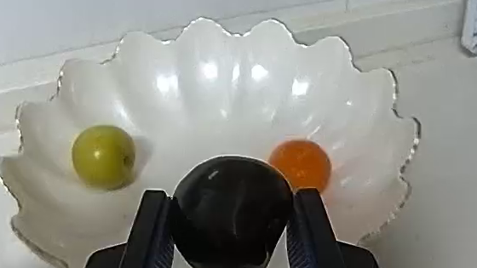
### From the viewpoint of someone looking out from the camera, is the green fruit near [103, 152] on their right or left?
Left.

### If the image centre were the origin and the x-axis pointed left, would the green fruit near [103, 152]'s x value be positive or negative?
Positive.

